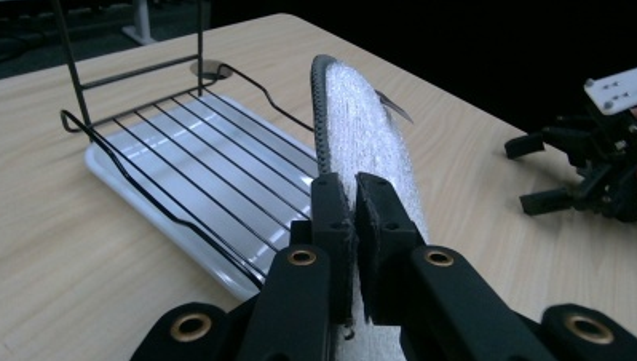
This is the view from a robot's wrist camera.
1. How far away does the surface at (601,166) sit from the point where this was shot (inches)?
12.8 in
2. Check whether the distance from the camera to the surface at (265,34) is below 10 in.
no
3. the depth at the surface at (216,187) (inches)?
10.9 in
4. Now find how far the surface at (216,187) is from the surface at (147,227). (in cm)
5.9 cm
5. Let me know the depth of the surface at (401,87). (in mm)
497 mm
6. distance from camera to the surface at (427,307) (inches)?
2.5 in
